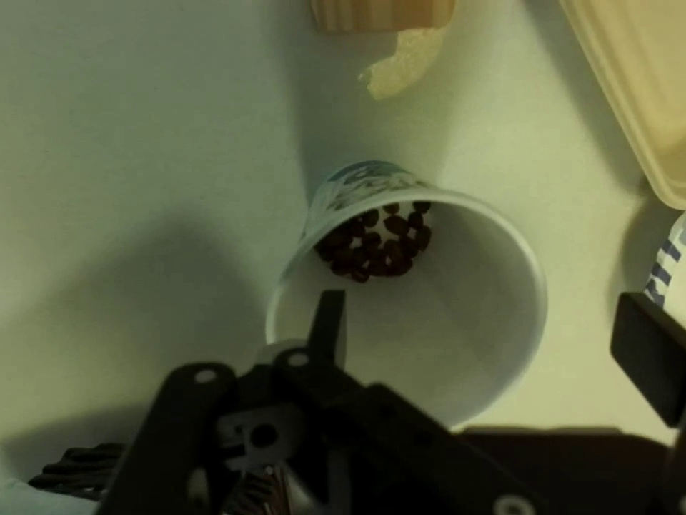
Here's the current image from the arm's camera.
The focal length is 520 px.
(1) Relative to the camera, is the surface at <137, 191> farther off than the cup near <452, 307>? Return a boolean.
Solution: True
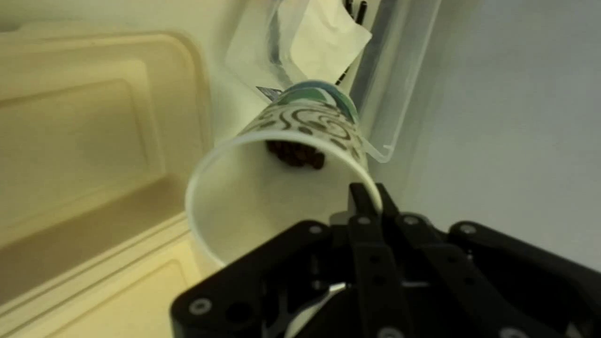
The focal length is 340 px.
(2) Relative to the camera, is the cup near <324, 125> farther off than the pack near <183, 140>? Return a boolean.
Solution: False
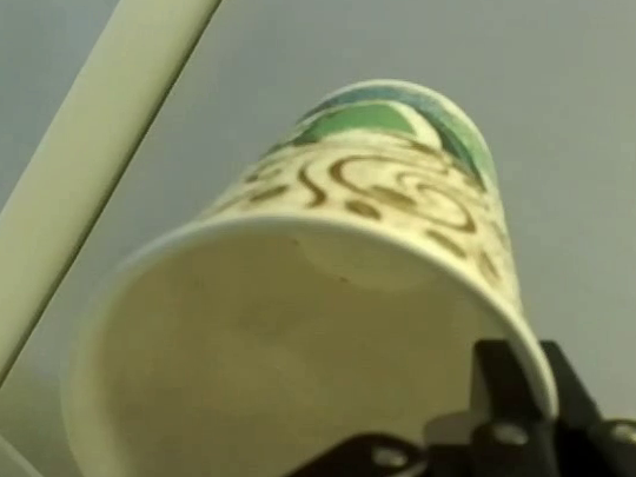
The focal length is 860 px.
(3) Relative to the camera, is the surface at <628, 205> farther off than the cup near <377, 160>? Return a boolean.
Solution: True
